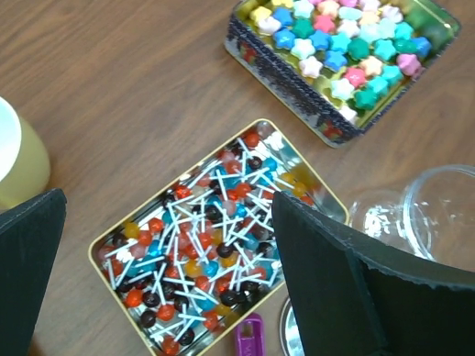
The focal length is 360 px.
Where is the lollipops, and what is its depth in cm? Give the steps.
Position in the image: (200, 247)
Edges: (127, 307), (296, 181)
Apparent span = √((296 − 127)² + (307 − 181)²) = 211 px
Actual span ≈ 18.7 cm
Depth = focal length × actual span ÷ apparent span = 360 × 18.7 ÷ 211 = 31.9 cm
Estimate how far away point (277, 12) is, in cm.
38.5
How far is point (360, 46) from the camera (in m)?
0.377
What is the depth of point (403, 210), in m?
0.345
